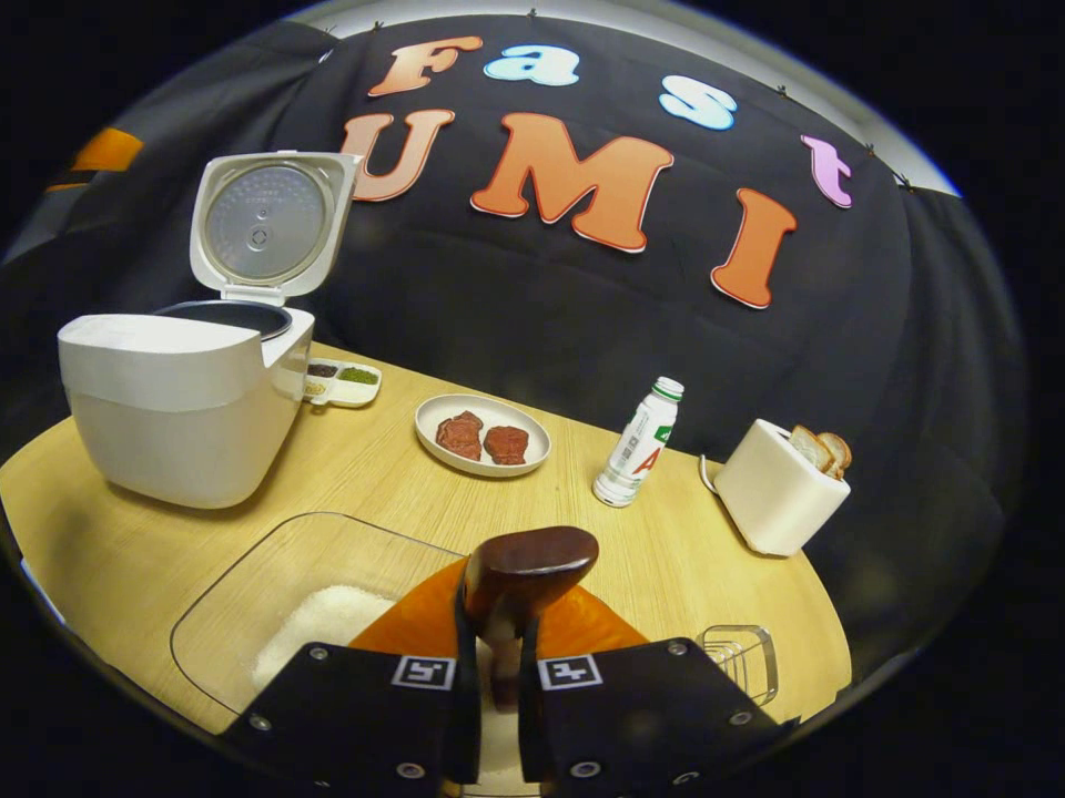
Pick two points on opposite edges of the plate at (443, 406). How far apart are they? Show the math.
True size ~ 21.2 cm
Opposite edges: (415, 414), (546, 457)
Size in the image = sqrt((546 - 415)**2 + (457 - 414)**2) = 138 px
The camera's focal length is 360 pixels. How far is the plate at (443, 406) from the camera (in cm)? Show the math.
Depth = focal length * true size / size in the image = 360 * 21.2 / 138 = 55.3 cm
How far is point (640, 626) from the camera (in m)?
0.251
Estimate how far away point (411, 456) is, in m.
0.459
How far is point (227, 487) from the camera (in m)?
0.233
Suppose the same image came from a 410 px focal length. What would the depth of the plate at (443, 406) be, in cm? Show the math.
Depth = focal length * true size / size in the image = 410 * 21.2 / 138 = 63.0 cm
